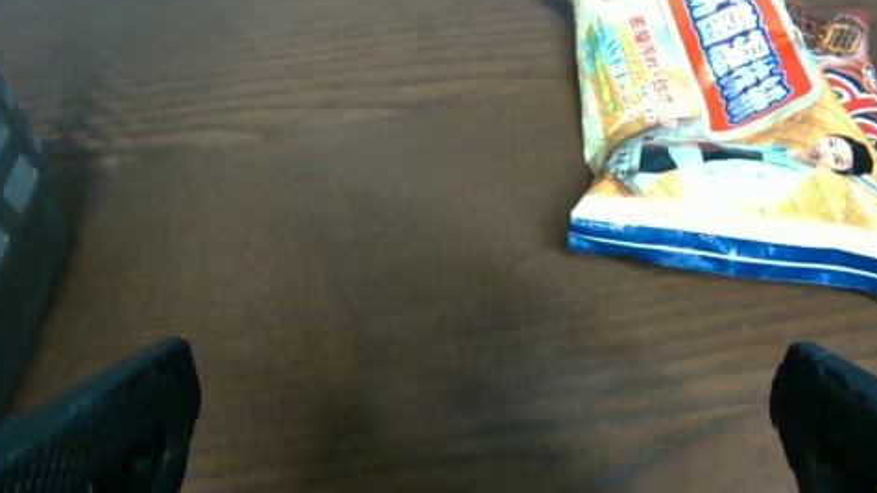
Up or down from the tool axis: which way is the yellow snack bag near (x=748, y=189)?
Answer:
Down.
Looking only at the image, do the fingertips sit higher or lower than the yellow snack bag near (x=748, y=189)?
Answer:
Lower.
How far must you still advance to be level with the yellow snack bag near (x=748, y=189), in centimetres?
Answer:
11.3 centimetres.
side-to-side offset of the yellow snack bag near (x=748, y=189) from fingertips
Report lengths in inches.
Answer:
Right 3.7 inches.
